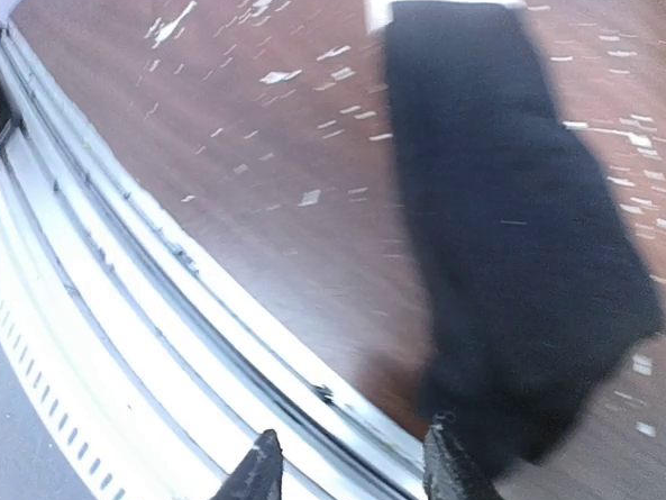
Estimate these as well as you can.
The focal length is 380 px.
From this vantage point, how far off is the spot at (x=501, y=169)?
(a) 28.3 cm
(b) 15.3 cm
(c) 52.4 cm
(b) 15.3 cm
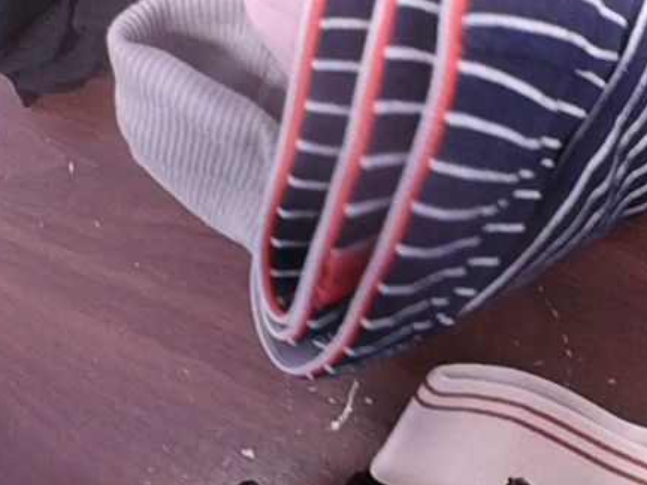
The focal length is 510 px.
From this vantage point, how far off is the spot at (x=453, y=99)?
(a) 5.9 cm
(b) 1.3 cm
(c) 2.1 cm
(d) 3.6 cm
(a) 5.9 cm
